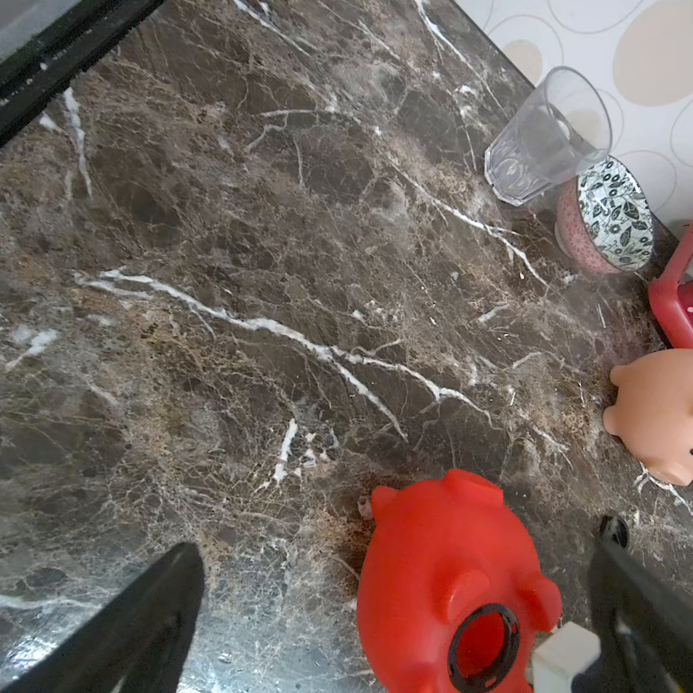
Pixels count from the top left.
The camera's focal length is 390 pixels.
[request] Along the image's horizontal, which way should someone push the pale pink piggy bank at <678, 417> to move it toward the red plastic piggy bank at <458, 598>, left or right?
[reply] left
[request] Under the convention that brightness falls off with distance from the lens in a depth image, which object shows up more brightly, the red plastic piggy bank at <458, 598> or the pale pink piggy bank at <678, 417>?
[reply] the red plastic piggy bank
[request] Suppose the pale pink piggy bank at <678, 417> moved straight down the image without any sideways drift. Would it end up in the left half of the frame?
[reply] no
